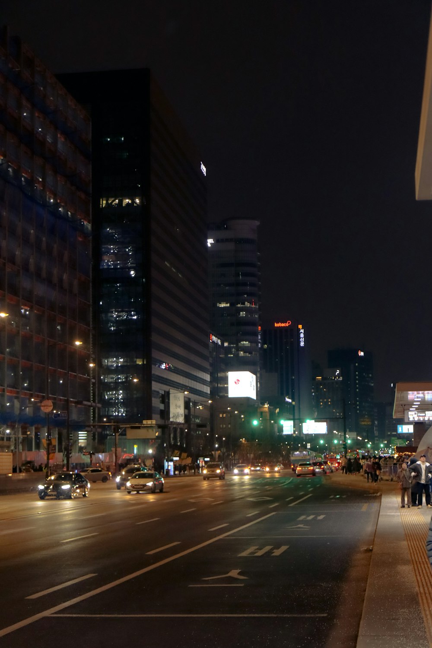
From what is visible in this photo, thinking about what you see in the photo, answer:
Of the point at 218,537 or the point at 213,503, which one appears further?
the point at 213,503

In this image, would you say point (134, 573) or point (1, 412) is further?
point (1, 412)

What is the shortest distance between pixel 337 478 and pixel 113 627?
57.9m

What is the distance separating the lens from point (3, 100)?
77.3 metres

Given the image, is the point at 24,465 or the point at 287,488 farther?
the point at 24,465

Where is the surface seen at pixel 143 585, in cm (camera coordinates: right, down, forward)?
(-114, 411, 1263)

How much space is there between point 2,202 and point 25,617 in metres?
70.0

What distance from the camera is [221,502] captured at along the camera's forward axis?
36250 millimetres

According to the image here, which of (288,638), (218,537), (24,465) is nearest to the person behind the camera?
(288,638)

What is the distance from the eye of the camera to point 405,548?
1532 centimetres

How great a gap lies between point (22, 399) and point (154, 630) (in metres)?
70.5

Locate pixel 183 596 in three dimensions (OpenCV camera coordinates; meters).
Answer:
(-0.46, 3.93, 11.57)

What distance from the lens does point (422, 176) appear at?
8.68m

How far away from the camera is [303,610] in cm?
1040

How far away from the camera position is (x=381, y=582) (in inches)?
453

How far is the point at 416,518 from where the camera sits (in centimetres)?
2273

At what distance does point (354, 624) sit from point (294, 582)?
3400 millimetres

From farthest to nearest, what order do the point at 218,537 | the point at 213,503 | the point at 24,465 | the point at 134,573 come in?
the point at 24,465
the point at 213,503
the point at 218,537
the point at 134,573

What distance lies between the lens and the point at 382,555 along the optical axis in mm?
14539

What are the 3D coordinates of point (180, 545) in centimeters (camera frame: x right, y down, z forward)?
(-82, 509, 1844)

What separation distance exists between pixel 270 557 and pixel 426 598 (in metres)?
6.19

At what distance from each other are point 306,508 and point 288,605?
2051 cm

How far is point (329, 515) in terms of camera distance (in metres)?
27.3
